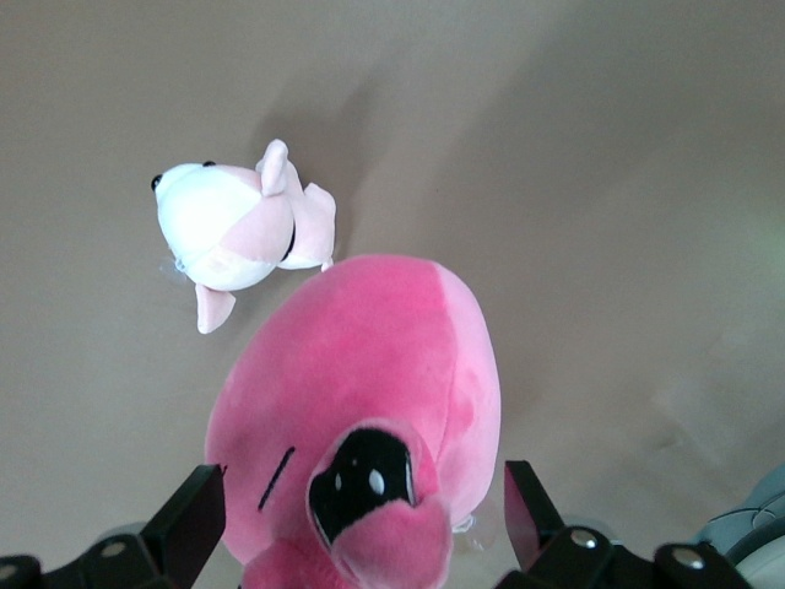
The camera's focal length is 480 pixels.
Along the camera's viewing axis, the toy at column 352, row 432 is sixteen centimetres out.
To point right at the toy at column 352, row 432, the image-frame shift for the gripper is up.
